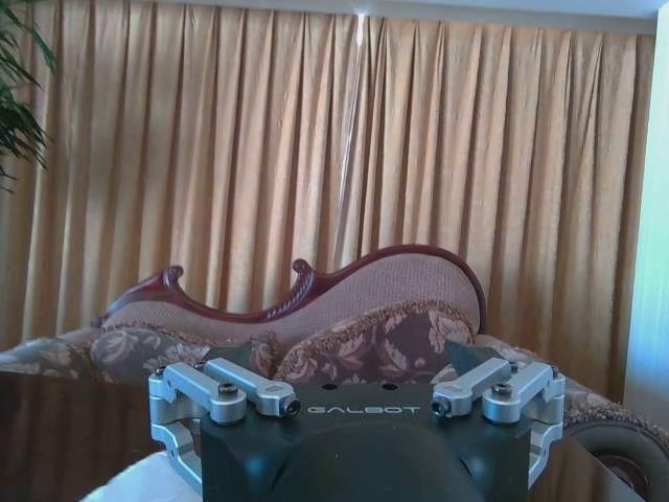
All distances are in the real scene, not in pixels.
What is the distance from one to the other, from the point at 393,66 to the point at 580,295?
168.3cm

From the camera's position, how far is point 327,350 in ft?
4.918

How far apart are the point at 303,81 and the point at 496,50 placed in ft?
3.629

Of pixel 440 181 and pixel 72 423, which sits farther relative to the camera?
pixel 440 181

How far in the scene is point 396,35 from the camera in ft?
7.625

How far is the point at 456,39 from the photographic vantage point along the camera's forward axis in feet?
7.612

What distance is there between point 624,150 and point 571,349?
1157 millimetres

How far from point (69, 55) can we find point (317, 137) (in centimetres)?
151.5

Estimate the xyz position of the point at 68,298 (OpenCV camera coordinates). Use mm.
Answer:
(-1514, 262, 2348)

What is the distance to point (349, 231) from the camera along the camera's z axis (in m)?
2.301

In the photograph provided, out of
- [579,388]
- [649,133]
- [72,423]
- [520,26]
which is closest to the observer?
[72,423]

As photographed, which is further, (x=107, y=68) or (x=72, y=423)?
(x=107, y=68)

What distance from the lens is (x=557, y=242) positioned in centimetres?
229.3

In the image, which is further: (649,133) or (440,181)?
(440,181)

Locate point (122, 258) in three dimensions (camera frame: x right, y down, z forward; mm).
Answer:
(-1212, 31, 2381)

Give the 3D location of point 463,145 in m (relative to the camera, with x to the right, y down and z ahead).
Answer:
(0.762, -0.614, 2.327)

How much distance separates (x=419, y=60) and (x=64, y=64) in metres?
2.047

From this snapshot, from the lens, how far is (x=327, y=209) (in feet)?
7.585

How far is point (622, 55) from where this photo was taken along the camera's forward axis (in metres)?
2.293

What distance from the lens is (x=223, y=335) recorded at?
168.0 centimetres

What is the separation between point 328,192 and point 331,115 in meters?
0.435

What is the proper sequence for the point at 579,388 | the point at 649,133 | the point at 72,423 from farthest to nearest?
the point at 649,133 → the point at 579,388 → the point at 72,423

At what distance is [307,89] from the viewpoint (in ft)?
7.572
